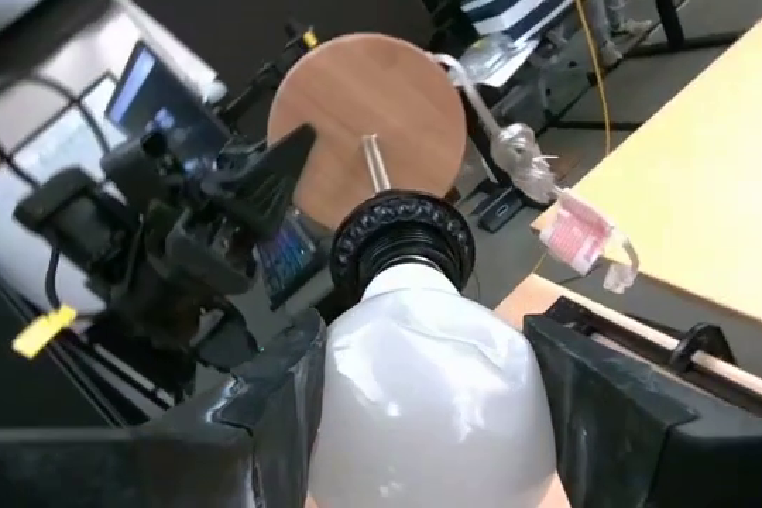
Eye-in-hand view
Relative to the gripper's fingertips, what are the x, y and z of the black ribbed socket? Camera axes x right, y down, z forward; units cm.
(-0.6, -2.4, 3.8)
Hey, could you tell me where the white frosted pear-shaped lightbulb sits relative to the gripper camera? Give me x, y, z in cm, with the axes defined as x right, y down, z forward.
(0.8, 2.6, 9.2)
